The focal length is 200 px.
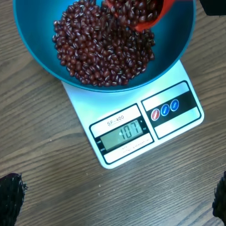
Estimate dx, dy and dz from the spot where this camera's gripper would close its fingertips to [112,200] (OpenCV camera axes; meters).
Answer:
(-0.004, 0.081, 0.172)

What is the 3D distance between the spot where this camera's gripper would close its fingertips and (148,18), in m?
0.127

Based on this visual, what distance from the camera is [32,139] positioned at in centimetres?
27.2

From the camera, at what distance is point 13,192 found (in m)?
0.091

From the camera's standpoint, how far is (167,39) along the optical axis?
23.3 centimetres

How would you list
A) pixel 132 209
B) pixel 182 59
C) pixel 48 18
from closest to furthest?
pixel 48 18 < pixel 132 209 < pixel 182 59

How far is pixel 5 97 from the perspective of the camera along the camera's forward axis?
27.7cm

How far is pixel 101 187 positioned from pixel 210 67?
229 mm

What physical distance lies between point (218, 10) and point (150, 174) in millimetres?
212

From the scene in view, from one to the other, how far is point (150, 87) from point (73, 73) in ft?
0.323

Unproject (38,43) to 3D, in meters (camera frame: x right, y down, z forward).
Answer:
(-0.075, -0.071, 0.210)

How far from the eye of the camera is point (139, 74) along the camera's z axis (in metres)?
0.239

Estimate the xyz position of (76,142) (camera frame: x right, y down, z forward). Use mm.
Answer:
(-48, 40, 273)

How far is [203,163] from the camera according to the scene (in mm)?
276

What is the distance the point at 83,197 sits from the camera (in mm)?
266

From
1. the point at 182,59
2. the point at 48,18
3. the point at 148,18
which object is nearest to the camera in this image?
the point at 148,18

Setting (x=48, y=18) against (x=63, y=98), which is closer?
(x=48, y=18)

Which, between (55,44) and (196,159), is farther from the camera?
(196,159)

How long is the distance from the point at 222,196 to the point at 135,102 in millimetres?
176

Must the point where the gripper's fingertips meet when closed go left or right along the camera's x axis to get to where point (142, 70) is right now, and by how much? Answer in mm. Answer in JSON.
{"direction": "right", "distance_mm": 31}

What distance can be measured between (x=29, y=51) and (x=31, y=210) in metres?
0.199

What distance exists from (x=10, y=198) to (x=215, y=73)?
295 millimetres

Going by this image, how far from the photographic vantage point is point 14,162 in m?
0.268

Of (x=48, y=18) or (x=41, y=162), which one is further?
(x=41, y=162)

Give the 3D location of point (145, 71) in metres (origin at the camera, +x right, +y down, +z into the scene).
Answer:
(0.039, -0.048, 0.236)

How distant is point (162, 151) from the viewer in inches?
10.87

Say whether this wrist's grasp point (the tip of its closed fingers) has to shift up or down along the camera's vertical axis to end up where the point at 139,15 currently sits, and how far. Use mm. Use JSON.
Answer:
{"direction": "up", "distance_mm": 110}
